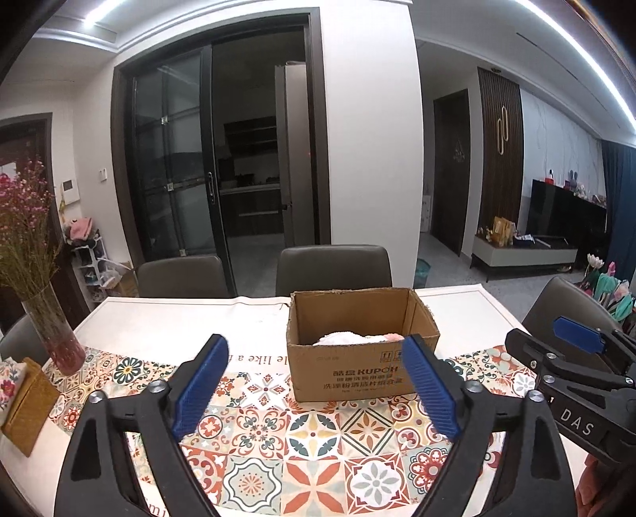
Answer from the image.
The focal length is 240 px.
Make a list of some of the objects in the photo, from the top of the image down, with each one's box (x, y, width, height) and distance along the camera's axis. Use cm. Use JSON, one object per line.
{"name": "gray refrigerator", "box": [275, 62, 41, 185], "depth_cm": 137.9}
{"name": "brown cardboard box", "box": [491, 216, 23, 31], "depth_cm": 193.8}
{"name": "dark gray chair", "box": [276, 245, 116, 51], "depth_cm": 78.9}
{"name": "dark gray chair", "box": [137, 255, 92, 44], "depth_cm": 76.3}
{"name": "teal trash bin", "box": [413, 258, 17, 31], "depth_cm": 188.4}
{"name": "brown cardboard box", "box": [109, 270, 30, 27], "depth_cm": 149.6}
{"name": "brown cardboard box", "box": [287, 288, 153, 114], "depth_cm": 35.4}
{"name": "white pink cloth", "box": [314, 332, 90, 14], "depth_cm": 42.7}
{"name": "patterned table runner", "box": [45, 346, 490, 169], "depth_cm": 31.0}

